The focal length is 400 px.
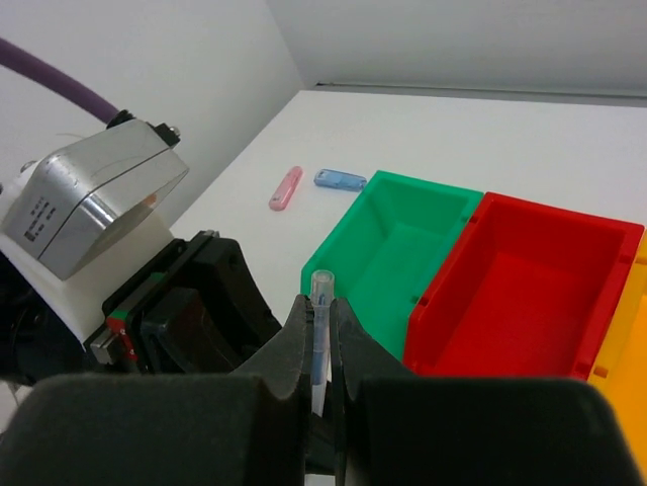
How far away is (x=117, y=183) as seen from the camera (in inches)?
4.29

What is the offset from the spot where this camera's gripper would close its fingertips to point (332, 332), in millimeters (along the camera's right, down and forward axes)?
(3, 0, -42)

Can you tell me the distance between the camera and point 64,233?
109 mm

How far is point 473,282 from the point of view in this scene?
1.204 feet

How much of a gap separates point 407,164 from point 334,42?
0.368 meters

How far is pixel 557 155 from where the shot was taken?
0.452m

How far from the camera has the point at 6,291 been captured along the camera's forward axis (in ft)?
0.537

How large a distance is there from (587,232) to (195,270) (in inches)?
11.66

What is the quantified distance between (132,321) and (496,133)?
0.503 m

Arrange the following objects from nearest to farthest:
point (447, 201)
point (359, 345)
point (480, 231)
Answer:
point (359, 345)
point (480, 231)
point (447, 201)

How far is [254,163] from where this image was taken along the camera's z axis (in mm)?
691

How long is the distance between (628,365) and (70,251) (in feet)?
1.203

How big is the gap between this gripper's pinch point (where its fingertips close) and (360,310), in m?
0.279

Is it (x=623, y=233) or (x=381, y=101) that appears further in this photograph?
(x=381, y=101)

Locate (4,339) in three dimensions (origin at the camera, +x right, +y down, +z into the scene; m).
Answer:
(-0.144, 0.042, 0.175)

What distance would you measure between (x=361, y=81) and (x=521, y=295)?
22.78 inches

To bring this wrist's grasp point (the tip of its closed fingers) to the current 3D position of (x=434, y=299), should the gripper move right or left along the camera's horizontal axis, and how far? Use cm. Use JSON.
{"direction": "right", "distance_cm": 8.5}

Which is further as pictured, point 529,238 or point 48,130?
point 48,130

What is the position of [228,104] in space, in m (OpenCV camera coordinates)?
(-0.199, -0.280, 0.790)

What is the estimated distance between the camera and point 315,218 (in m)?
0.543

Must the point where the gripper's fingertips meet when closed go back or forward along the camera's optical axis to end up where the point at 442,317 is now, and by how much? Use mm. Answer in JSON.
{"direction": "forward", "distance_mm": 186}

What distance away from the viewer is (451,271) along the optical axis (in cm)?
32.3

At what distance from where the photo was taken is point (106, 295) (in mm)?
142

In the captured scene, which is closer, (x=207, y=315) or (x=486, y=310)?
(x=207, y=315)

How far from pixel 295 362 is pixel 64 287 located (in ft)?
0.286

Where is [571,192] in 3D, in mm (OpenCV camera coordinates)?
(255, -55, 413)

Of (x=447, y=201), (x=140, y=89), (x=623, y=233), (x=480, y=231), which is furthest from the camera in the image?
(x=140, y=89)
